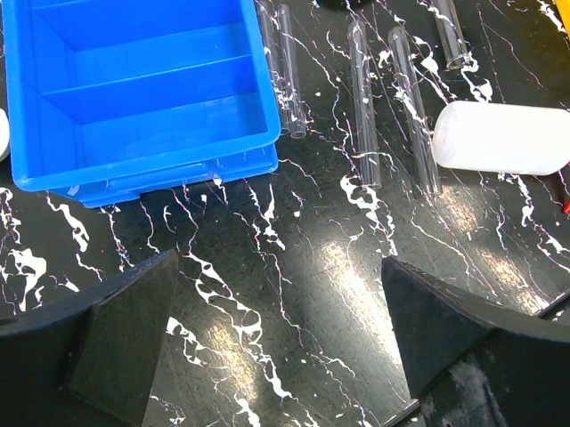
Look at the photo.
From the wrist camera view, how far is the blue bin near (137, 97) from the fingertips in inches? Round it. -> 10 inches
how far left-right is the bottle near (521, 140) relative to the hand
Measure in inches. Round it. -> 8 inches right
What is the remaining forward travel for the fingers to reach the bottle near (521, 140) in inches? Round it. -> 6 inches
